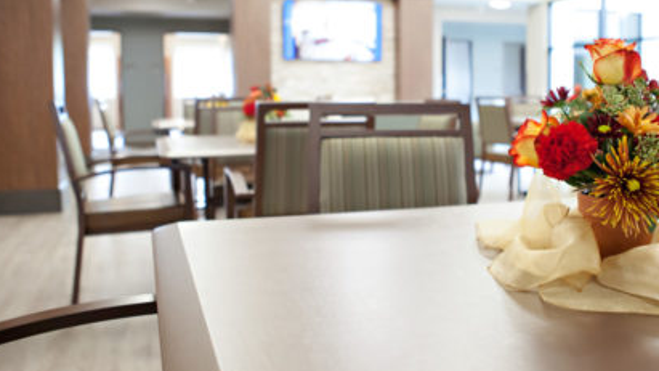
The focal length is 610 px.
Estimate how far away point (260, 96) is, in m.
3.461
